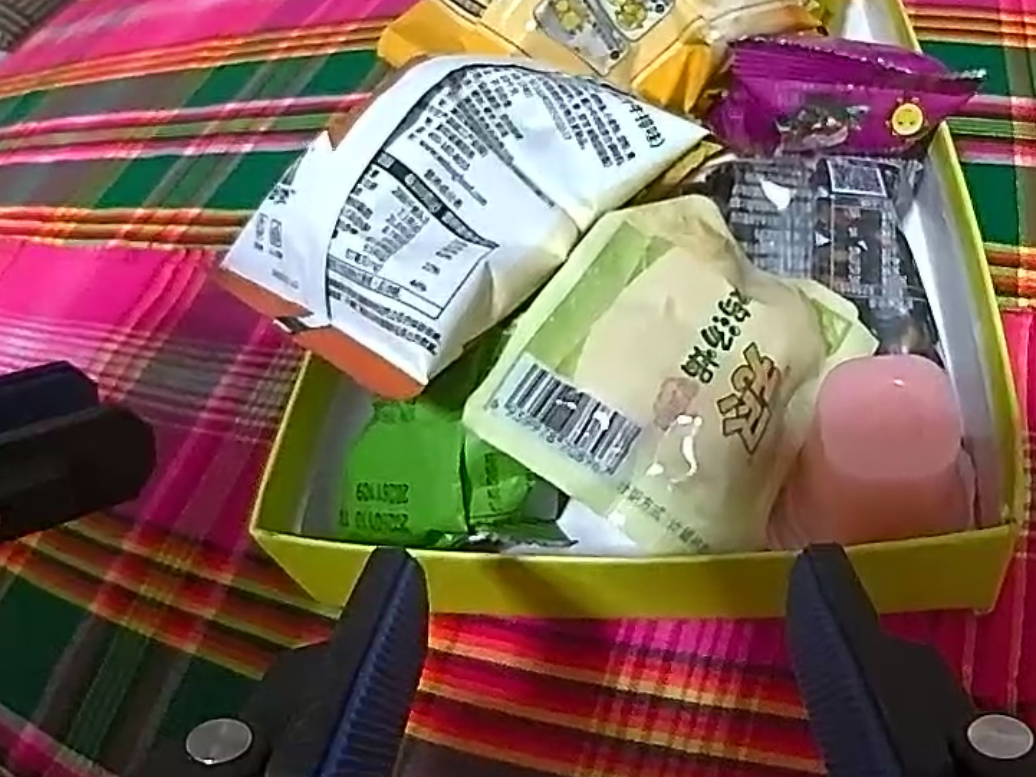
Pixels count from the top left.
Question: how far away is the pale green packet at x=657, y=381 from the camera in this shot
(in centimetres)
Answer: 16.9 centimetres

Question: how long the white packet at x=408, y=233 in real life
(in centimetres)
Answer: 8.2 centimetres

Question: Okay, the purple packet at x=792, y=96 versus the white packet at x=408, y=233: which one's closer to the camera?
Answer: the white packet

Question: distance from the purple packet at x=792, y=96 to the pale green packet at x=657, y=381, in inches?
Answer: 3.3 inches

